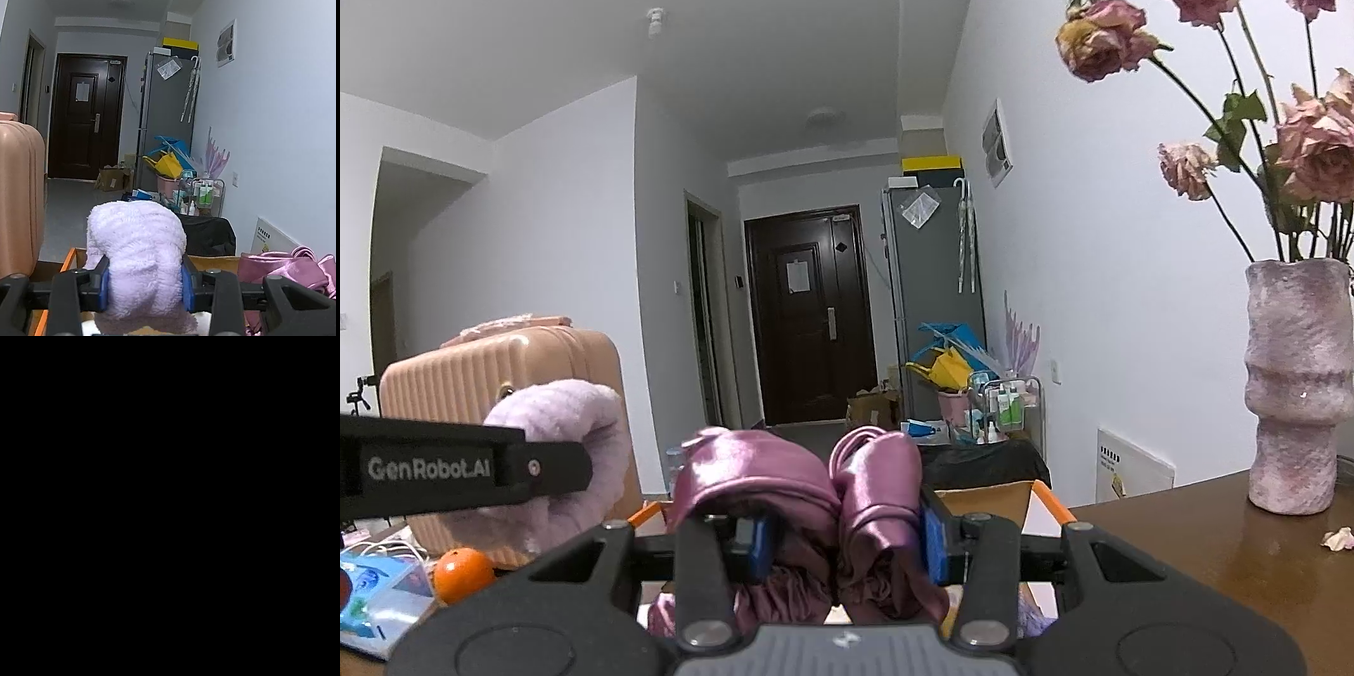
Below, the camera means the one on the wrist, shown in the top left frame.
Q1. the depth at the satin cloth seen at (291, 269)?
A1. About 14.8 cm.

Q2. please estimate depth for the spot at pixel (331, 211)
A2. About 91.5 cm.

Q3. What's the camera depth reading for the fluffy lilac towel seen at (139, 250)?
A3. About 12.8 cm.

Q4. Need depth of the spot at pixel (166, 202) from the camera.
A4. About 254.8 cm.

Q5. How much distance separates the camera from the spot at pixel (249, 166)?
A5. About 164.4 cm.

